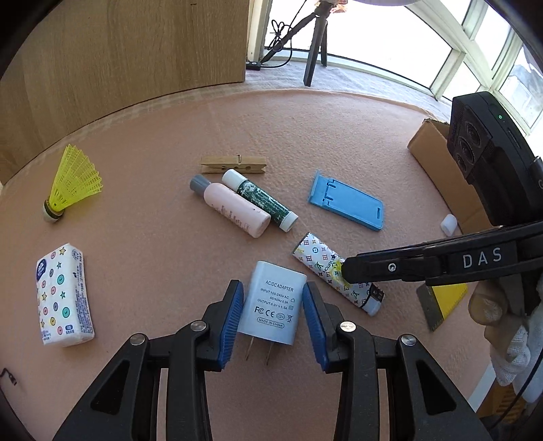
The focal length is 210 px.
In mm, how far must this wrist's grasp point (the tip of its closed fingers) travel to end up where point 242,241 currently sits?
44

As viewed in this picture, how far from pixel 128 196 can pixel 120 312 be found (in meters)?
0.104

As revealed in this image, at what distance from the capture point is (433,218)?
20.6 cm

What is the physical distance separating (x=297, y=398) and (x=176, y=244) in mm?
143

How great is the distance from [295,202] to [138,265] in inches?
5.53

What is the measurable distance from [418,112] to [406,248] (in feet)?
1.737

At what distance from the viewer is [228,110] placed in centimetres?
23.2

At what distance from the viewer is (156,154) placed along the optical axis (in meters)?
0.184

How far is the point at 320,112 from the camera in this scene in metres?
0.260

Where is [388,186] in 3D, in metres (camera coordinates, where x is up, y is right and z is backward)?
(0.052, 0.134, -0.212)

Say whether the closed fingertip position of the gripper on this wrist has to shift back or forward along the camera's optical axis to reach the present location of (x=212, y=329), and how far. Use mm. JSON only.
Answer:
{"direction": "back", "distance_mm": 52}

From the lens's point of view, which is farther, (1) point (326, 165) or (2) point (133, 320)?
(1) point (326, 165)

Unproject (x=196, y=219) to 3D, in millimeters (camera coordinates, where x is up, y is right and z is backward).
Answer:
(9, -61, -158)

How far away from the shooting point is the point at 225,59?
236 millimetres

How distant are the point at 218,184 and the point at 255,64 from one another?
327 mm

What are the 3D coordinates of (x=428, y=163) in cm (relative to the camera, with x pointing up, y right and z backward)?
(10.1, 23.1, -23.5)

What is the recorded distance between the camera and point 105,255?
0.430ft

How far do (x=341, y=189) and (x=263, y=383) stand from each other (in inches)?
6.96

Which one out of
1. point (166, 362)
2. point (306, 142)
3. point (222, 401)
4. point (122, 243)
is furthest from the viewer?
point (306, 142)

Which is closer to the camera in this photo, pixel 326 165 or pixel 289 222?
pixel 289 222

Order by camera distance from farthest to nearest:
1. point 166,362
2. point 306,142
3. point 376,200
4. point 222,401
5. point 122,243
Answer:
point 306,142
point 376,200
point 122,243
point 222,401
point 166,362

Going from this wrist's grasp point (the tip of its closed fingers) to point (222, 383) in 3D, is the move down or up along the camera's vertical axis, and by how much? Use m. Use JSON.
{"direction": "down", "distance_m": 0.066}

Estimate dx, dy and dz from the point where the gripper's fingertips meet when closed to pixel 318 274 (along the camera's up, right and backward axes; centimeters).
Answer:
(0.2, 3.4, -2.1)

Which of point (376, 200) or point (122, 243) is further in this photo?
point (376, 200)

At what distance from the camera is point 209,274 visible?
14.1 cm

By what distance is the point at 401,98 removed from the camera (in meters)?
0.413

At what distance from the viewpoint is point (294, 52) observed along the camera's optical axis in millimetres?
369
